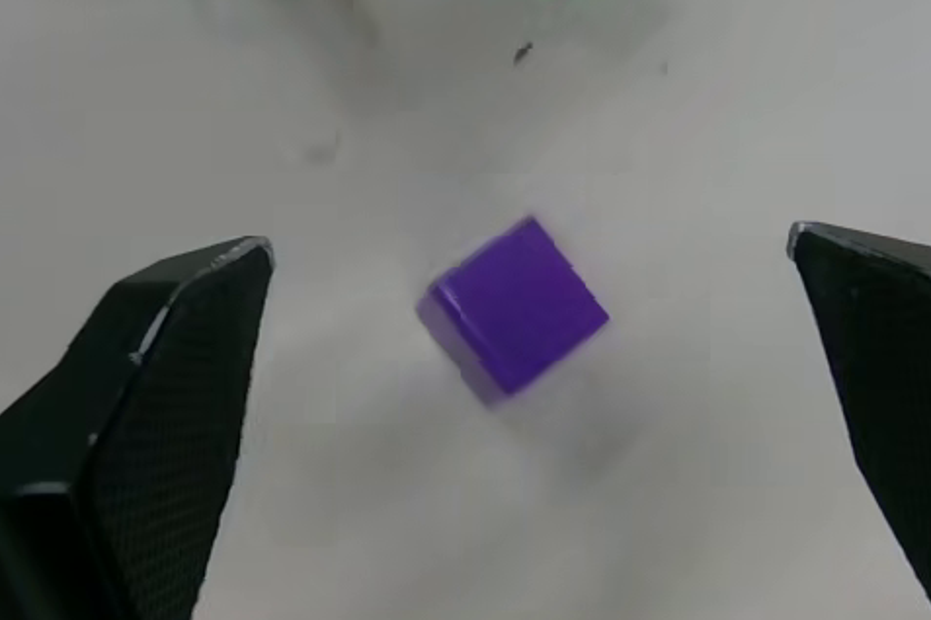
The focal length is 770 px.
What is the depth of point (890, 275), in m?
0.08
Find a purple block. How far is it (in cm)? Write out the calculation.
Location: (516, 305)
Opposite edges: (469, 256), (551, 368)
Span in pixels = sqrt((551 - 469)^2 + (368 - 256)^2) = 139 px
True span ≈ 2.8 cm
Depth = focal length * true span / span in pixels = 770 * 2.8 / 139 = 15.5 cm
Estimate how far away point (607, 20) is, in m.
0.22
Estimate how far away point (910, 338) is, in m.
0.08
